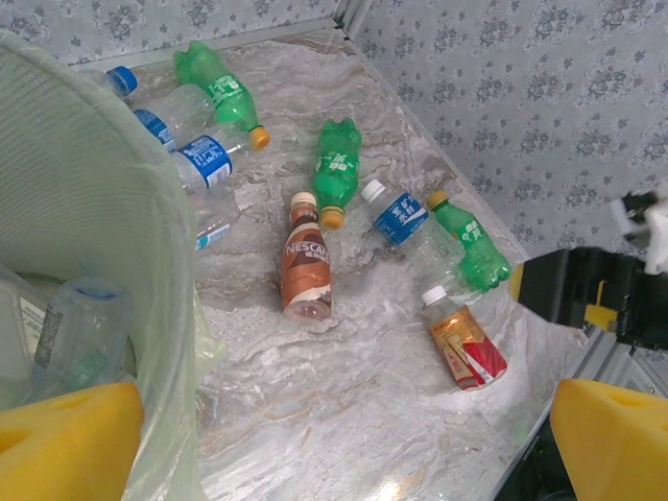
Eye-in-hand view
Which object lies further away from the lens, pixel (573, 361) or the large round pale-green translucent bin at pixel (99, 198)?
pixel (573, 361)
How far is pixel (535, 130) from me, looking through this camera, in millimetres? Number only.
659
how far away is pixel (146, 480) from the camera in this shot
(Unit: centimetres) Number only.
12.4
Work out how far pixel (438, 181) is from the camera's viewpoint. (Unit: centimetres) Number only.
68.3
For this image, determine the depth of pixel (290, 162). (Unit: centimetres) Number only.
57.7
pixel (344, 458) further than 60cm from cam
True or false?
false
